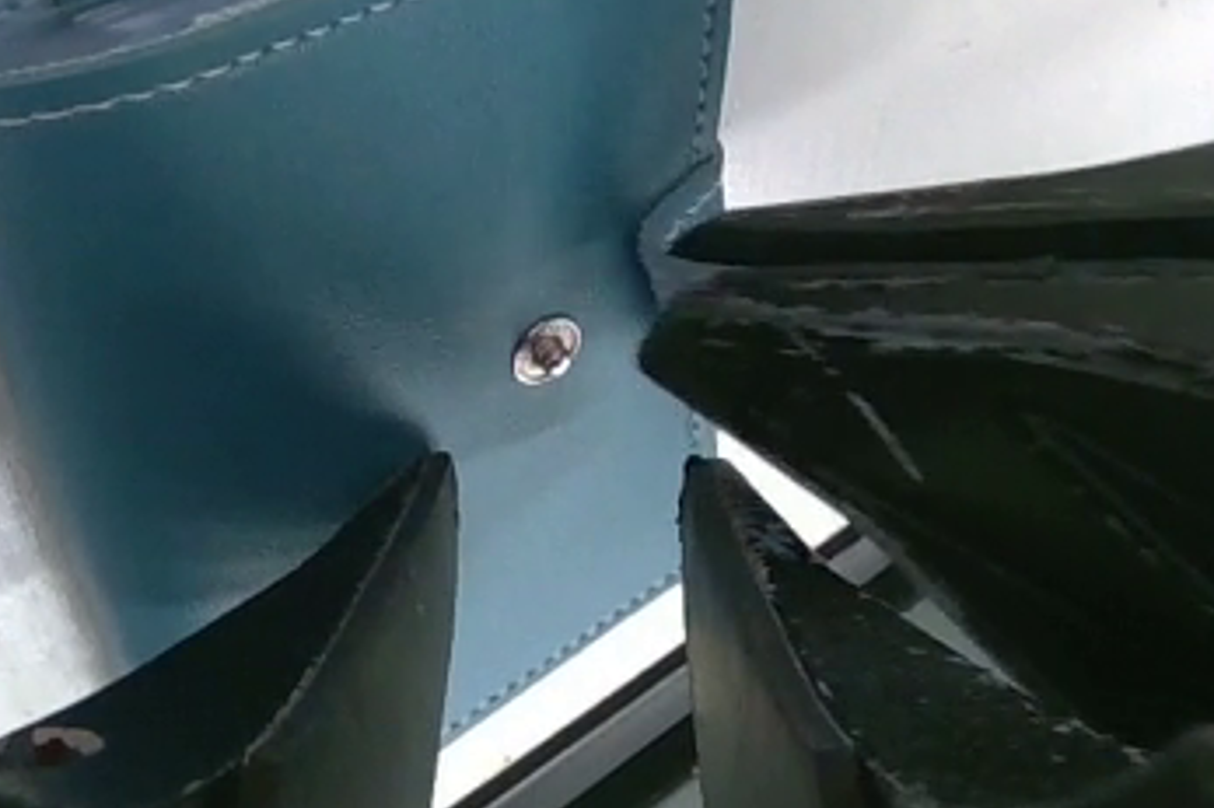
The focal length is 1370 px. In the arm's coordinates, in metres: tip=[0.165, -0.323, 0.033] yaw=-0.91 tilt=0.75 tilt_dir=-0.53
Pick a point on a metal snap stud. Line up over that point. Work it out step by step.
Metal snap stud: at (547, 351)
Spot straight below the gripper: (478, 450)
Error right in the image ~ 0.009 m
Error up in the image ~ 0.010 m
Image right, in the arm's axes = (cos(yaw), sin(yaw)) = (cos(-0.91), sin(-0.91)) = (0.614, -0.790)
Image up, in the arm's axes = (-sin(yaw), cos(yaw)) = (0.790, 0.614)
Move = error right * image right + error up * image up = 0.009 * (0.614, -0.790) + 0.010 * (0.790, 0.614) = (0.013, -0.001) m
Target = tip + move = (0.165, -0.323) + (0.013, -0.001) = (0.178, -0.324) m
Length of the move = sqrt(0.013**2 + (-0.001)**2) = 0.013 m
Lined up already (within 0.02 m)? 0.013 < 0.02, so yes
